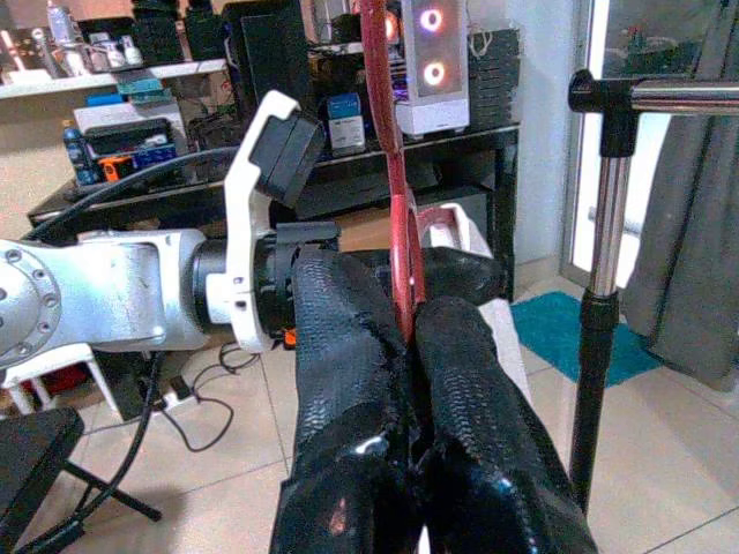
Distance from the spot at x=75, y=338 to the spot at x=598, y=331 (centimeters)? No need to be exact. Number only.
41
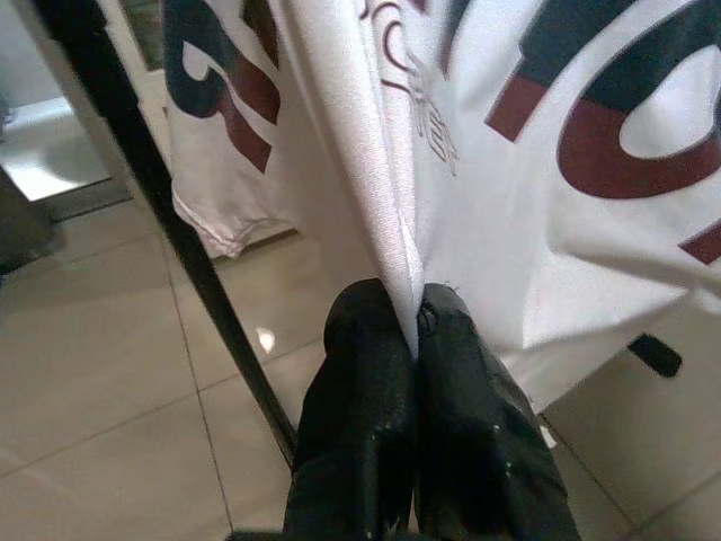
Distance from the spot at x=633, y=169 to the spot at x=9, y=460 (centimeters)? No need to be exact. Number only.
105
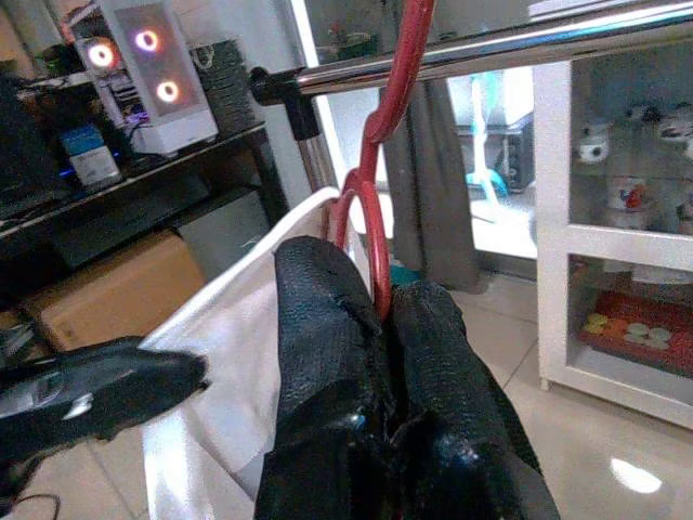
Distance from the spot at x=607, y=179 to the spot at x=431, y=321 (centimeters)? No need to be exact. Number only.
95
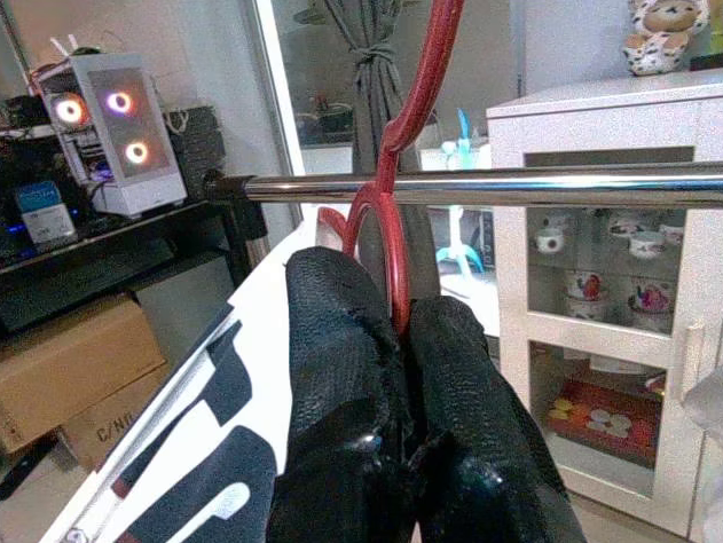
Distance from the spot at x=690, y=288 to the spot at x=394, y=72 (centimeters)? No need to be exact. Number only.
82
